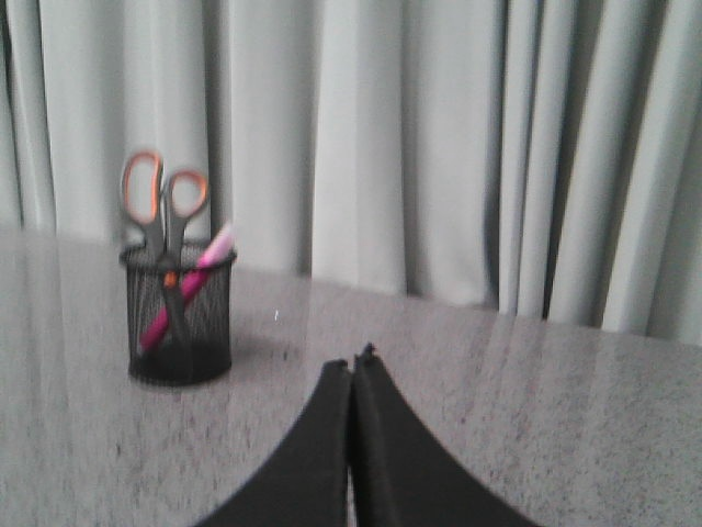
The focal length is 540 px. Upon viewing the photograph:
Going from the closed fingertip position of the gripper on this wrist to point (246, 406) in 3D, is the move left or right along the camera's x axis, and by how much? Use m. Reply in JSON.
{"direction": "left", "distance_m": 0.081}

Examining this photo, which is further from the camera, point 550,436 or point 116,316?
point 116,316

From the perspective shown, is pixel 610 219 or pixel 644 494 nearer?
pixel 644 494

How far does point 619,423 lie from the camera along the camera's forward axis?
411 mm

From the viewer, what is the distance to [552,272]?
2.141 ft

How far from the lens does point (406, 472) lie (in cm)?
7.1

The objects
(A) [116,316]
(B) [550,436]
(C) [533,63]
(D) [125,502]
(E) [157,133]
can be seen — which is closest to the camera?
(D) [125,502]

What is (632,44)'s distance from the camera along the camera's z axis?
56.5cm

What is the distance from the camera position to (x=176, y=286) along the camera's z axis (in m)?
0.404

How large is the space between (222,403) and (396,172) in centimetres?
36.9

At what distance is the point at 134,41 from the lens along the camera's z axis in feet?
2.521

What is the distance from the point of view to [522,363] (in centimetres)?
50.2

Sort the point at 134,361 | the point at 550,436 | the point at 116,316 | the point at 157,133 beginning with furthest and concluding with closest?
the point at 157,133 > the point at 116,316 > the point at 134,361 > the point at 550,436

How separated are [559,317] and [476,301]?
0.100 m

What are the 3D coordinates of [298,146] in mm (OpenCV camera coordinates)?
(-74, -140, 711)

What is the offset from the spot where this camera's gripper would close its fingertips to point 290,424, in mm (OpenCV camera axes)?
(-46, 89, 261)

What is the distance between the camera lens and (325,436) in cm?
8.1

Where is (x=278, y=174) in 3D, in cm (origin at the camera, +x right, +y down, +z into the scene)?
(-10.2, -10.3, 71.0)

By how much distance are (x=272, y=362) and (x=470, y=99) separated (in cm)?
38.2

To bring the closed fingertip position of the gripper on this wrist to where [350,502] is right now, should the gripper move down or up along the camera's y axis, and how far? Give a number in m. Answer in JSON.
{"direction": "down", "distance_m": 0.076}

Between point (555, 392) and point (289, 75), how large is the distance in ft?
1.585

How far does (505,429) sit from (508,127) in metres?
0.354

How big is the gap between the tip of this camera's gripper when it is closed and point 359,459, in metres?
0.030

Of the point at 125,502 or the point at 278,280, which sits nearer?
the point at 125,502

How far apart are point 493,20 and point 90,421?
0.549 meters

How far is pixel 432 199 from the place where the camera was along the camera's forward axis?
682mm

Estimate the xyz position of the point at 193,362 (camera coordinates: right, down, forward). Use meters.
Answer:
(-0.126, 0.086, 0.419)
